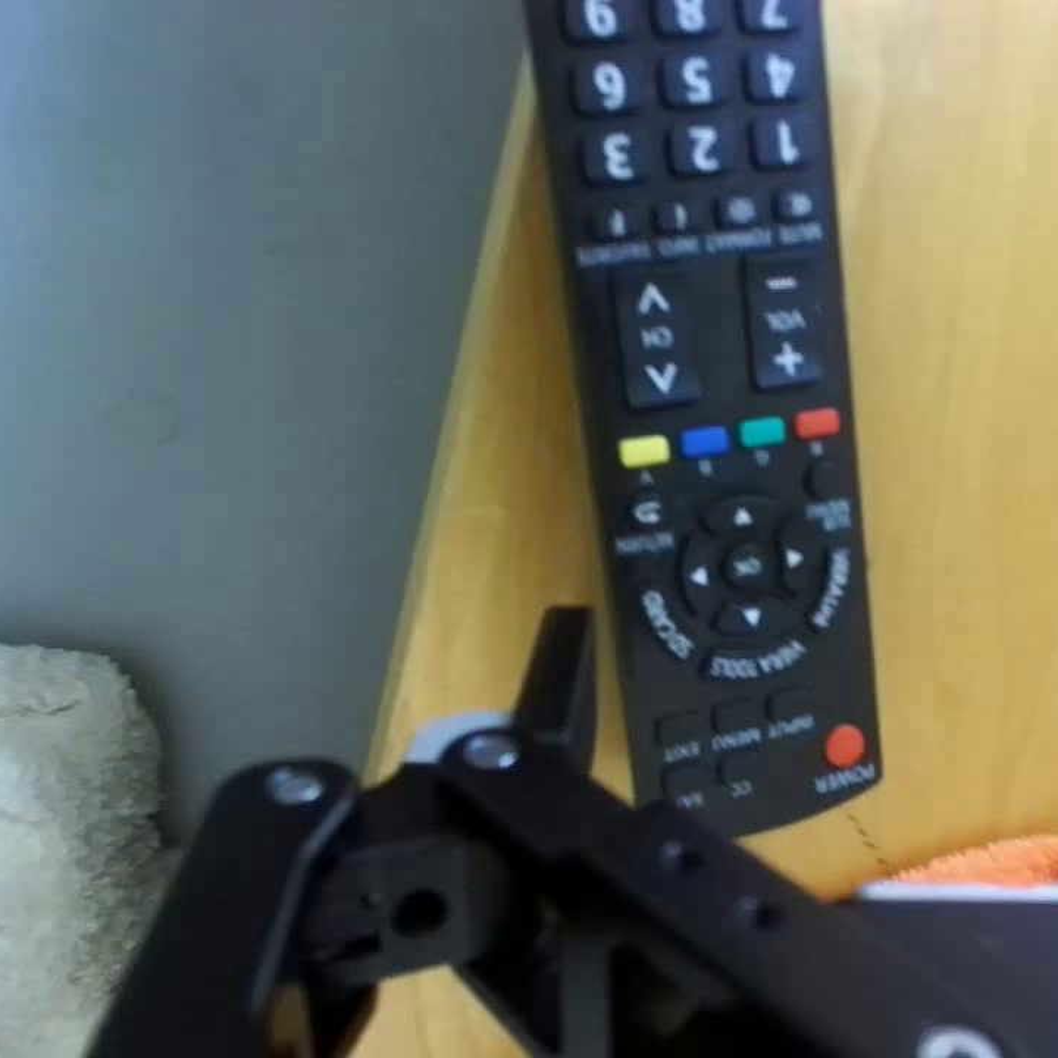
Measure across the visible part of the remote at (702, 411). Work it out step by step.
Actual span ≈ 4.7 cm
Edge pixels: (583, 421), (850, 399)
Apparent span = sqrt((850 - 583)^2 + (421 - 399)^2) = 268 px
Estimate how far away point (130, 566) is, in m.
0.41
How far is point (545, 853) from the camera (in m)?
0.10
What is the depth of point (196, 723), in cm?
42.2
